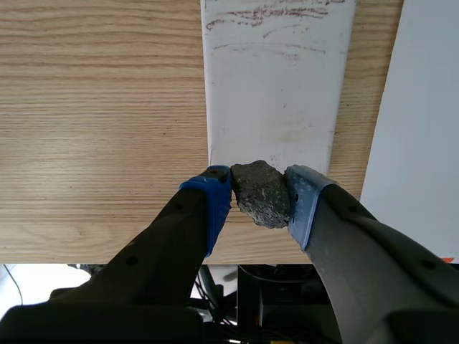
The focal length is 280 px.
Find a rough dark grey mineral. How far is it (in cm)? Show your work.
Position in the image: (259, 185)
Opposite edges: (255, 161), (266, 226)
Size in pixels = sqrt((266 - 255)^2 + (226 - 161)^2) = 66 px
True size ≈ 3.0 cm
Distance from the camera = focal length * true size / size in pixels = 280 * 3.0 / 66 = 12.7 cm
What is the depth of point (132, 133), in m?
0.14
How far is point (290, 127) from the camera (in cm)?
13.2
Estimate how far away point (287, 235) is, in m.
0.18
